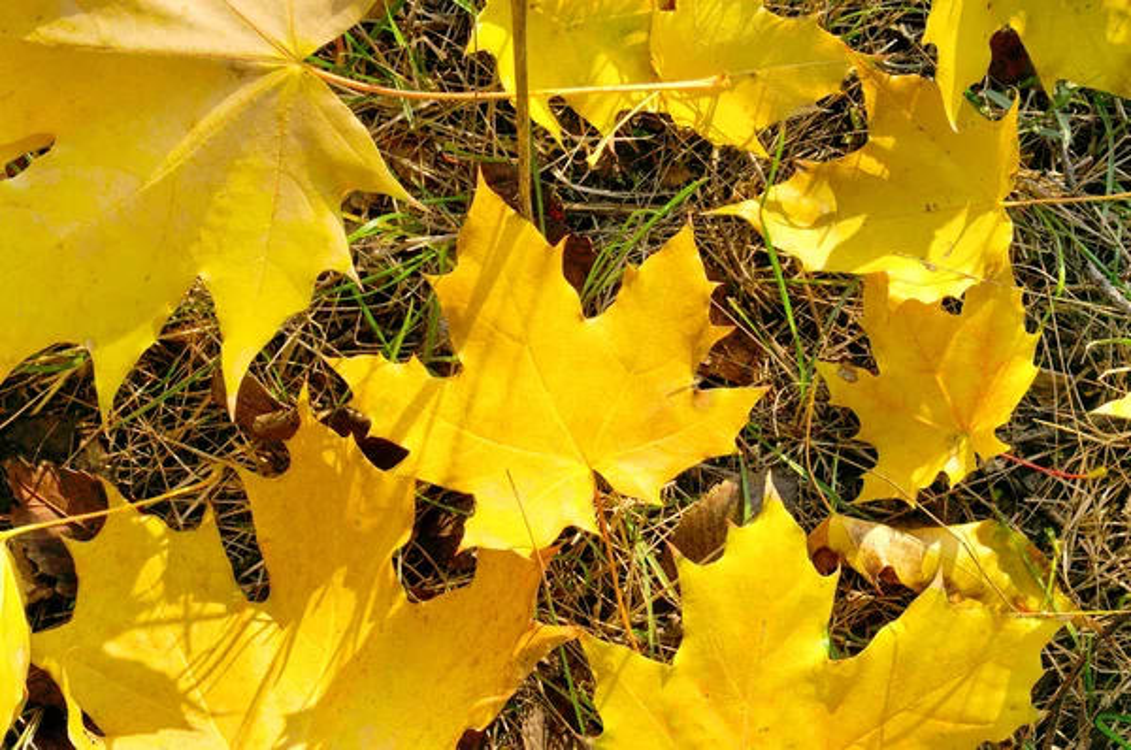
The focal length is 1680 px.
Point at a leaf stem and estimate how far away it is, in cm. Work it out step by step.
Pixel: (509, 95)
Edges: (317, 76), (728, 87)
Size in the image = √((728 - 317)² + (87 - 76)²) = 411 px
Real size ≈ 11.1 cm
Distance from the camera = focal length · real size / size in the image = 1680 · 11.1 / 411 = 45.4 cm
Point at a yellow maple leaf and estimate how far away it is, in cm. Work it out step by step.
Pixel: (304, 632)
Edges: (32, 639), (572, 632)
Size in the image = √((572 - 32)² + (639 - 632)²) = 540 px
Real size ≈ 13.9 cm
Distance from the camera = focal length · real size / size in the image = 1680 · 13.9 / 540 = 43.2 cm
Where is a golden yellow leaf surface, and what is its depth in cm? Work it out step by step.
Pixel: (555, 385)
Edges: (362, 411), (758, 389)
Size in the image = √((758 - 362)² + (411 - 389)²) = 397 px
Real size ≈ 10.1 cm
Distance from the camera = focal length · real size / size in the image = 1680 · 10.1 / 397 = 42.7 cm
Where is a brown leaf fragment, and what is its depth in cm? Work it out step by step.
Pixel: (949, 558)
Edges: (811, 534), (1075, 605)
Size in the image = √((1075 - 811)² + (605 - 534)²) = 273 px
Real size ≈ 7.7 cm
Distance from the camera = focal length · real size / size in the image = 1680 · 7.7 / 273 = 47.4 cm
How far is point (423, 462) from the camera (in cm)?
43.0
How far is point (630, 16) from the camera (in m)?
0.464
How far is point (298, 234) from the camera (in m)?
0.419
